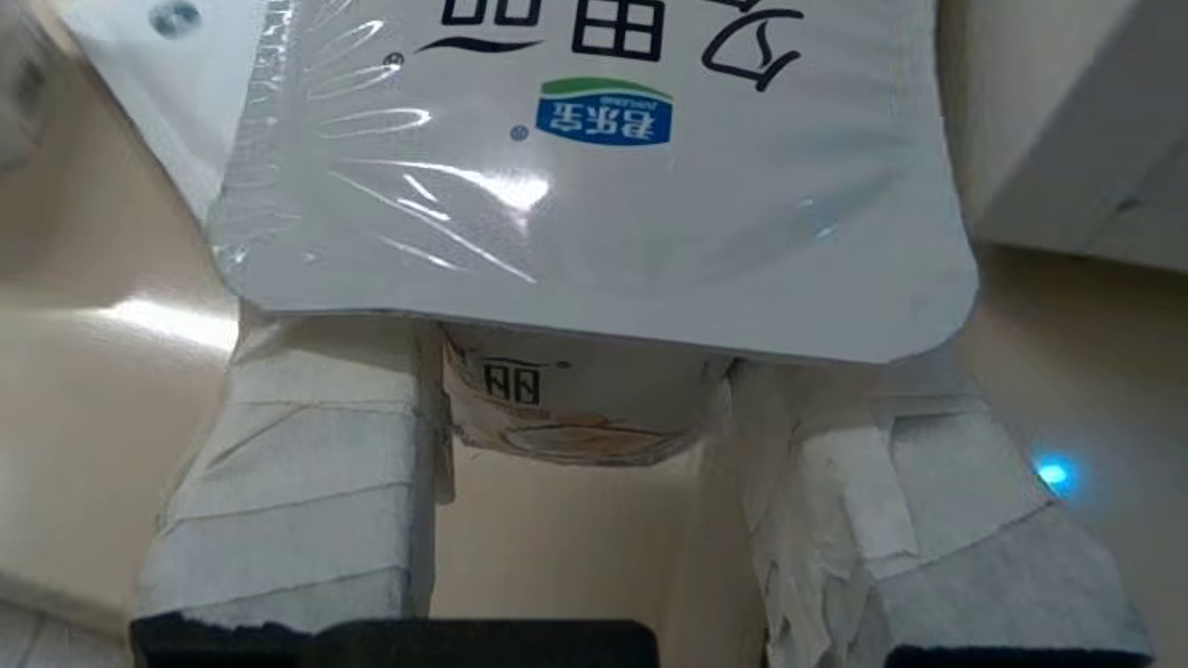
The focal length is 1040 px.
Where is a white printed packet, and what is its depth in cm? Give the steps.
Pixel: (589, 130)
Edges: (262, 37), (937, 100)
Span in pixels = sqrt((937 - 262)^2 + (100 - 37)^2) = 678 px
Physical span: about 6.3 cm
Depth = focal length * physical span / span in pixels = 1040 * 6.3 / 678 = 9.7 cm
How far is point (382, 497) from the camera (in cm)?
8.1
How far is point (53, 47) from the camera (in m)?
0.264
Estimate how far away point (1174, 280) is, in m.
0.213
